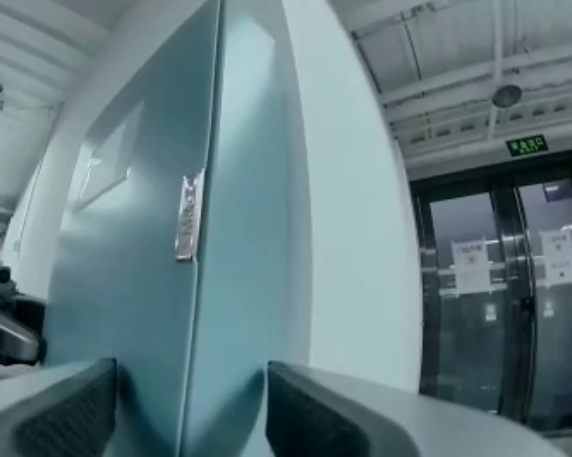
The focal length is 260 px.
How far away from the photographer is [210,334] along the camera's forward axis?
8.2cm

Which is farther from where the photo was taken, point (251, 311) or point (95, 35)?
point (95, 35)

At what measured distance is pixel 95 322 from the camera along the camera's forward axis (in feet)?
0.31

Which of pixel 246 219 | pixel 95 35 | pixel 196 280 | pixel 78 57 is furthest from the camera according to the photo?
pixel 78 57

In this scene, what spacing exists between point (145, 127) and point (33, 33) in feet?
6.99

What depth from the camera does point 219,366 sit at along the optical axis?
0.08 meters

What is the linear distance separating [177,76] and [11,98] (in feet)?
9.16

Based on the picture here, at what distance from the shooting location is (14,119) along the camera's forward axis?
1.52 metres

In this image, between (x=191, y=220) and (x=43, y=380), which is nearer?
(x=43, y=380)

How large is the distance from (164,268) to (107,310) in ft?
0.13

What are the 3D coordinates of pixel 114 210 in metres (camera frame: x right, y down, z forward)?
(-0.084, -0.010, 0.109)

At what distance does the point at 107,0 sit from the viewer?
942mm

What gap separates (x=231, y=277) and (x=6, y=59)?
2.52 metres

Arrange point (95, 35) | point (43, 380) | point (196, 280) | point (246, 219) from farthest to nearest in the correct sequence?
point (95, 35)
point (246, 219)
point (196, 280)
point (43, 380)

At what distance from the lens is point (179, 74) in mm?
114

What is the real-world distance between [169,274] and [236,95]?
0.08 m

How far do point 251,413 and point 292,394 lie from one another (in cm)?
3.1

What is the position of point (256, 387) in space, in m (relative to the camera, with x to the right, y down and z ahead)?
(-0.008, 0.064, 0.096)

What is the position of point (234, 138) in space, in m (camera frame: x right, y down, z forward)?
(-0.020, -0.038, 0.105)

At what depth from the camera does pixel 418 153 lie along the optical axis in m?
2.58

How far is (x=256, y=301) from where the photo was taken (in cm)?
10.3

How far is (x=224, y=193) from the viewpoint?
9.7 centimetres

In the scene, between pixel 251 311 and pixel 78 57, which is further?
pixel 78 57
